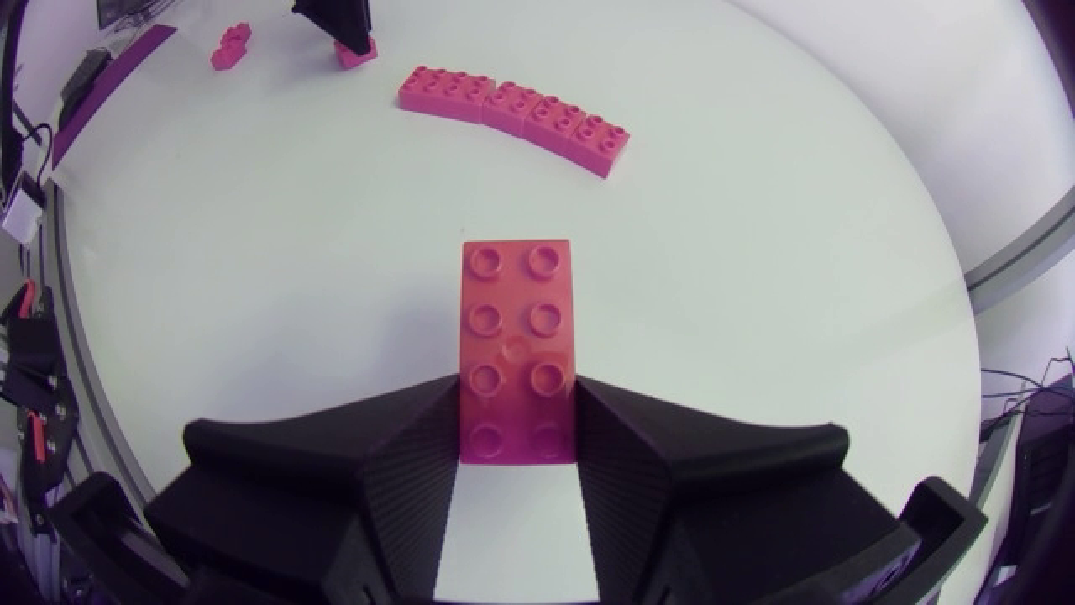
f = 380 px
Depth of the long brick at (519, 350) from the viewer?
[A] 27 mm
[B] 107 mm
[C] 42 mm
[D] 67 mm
[B]

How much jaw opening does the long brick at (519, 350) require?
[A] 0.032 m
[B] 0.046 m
[A]

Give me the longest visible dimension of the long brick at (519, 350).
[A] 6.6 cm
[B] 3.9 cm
[A]

